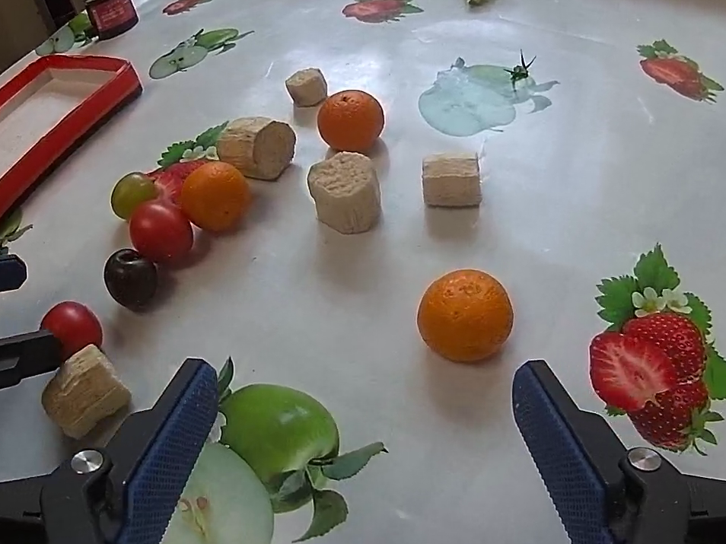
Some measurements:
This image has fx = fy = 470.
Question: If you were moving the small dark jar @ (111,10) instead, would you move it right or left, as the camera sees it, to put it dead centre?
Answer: Right

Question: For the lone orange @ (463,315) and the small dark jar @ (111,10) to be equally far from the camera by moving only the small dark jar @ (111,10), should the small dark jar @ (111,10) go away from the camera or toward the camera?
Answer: Toward the camera

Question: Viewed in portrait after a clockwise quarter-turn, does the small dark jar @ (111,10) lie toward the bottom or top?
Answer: Top

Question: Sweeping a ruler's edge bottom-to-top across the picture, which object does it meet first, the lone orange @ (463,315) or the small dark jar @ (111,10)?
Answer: The lone orange

